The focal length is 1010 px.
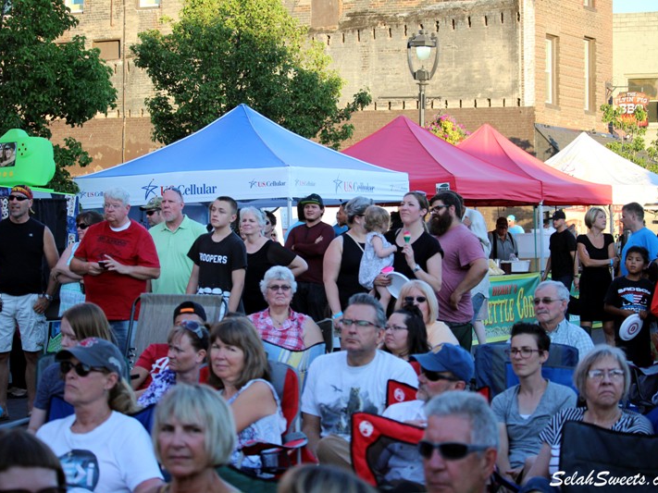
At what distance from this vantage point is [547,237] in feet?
79.6

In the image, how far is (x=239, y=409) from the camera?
17.2 feet

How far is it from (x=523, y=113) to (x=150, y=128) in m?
14.0

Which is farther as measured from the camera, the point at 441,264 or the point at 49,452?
the point at 441,264

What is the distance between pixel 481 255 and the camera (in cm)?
896

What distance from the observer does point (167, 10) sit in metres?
41.0

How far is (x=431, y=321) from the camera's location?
745 cm

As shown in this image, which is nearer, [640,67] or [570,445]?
[570,445]

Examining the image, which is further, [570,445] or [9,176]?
[9,176]

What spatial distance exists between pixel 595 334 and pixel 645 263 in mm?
6487

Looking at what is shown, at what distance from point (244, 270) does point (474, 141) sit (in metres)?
13.5

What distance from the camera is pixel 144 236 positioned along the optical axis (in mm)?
8814

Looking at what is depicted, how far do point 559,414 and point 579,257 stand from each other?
830cm

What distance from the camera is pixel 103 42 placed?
4184 cm

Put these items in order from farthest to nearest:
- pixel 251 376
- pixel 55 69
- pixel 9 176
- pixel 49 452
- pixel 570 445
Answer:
pixel 55 69, pixel 9 176, pixel 251 376, pixel 570 445, pixel 49 452

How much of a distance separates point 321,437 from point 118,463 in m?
1.67

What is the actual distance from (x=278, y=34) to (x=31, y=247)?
63.4ft

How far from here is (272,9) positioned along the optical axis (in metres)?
27.9

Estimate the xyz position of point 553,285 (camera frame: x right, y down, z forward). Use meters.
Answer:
(1.69, 0.29, 7.61)

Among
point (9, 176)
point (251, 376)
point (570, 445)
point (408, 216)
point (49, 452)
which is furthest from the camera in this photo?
point (9, 176)

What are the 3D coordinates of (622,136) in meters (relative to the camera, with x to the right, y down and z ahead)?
(10.23, -3.84, 35.43)

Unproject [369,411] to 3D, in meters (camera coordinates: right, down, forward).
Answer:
(0.23, 0.92, 5.64)

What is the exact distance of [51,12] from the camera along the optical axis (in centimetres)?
1725
